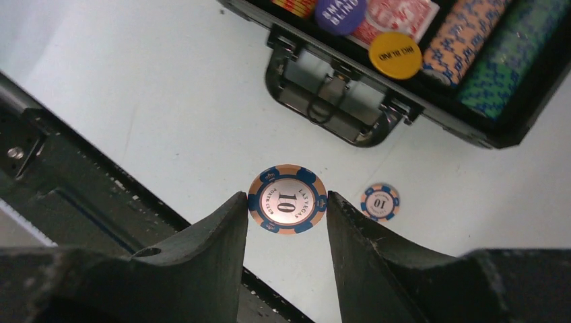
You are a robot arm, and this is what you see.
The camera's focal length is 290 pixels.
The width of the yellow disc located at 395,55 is 4.8 centimeters.
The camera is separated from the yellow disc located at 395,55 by 25.7 centimeters.
